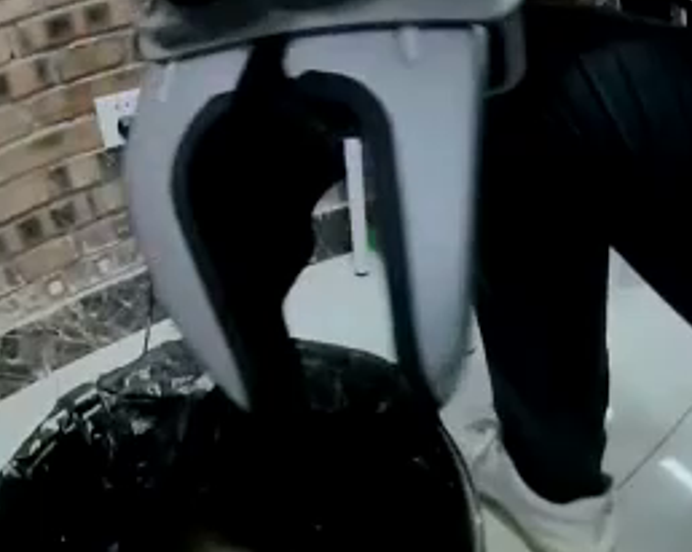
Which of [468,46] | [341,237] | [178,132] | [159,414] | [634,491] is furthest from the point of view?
[341,237]

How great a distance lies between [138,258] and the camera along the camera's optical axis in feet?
2.65

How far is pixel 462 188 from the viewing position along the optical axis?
0.300 feet

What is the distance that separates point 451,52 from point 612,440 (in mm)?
551

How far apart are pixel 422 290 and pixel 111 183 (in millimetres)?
806

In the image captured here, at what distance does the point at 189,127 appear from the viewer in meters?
0.11

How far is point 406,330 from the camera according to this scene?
95 mm

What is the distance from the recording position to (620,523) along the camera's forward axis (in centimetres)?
33.6

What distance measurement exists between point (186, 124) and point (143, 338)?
809mm

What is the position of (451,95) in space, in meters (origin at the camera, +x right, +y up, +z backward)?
(0.022, 0.042, -0.093)

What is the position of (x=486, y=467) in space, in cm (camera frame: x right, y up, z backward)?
(14.9, -20.2, -38.2)

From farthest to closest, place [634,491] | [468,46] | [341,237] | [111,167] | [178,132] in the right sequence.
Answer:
[341,237] → [111,167] → [634,491] → [178,132] → [468,46]

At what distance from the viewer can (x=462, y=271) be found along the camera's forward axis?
0.09 m

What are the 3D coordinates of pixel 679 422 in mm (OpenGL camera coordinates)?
(490, -188, -445)

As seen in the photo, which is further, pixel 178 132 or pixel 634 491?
pixel 634 491

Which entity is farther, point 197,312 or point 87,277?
point 87,277

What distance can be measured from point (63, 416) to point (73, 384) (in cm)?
64.2

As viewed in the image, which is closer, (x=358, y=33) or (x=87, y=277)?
(x=358, y=33)

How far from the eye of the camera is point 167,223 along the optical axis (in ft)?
0.38

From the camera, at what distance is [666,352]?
0.58 metres

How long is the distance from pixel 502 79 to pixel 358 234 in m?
0.77

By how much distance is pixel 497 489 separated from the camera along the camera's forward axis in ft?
1.21

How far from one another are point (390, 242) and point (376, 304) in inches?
28.14
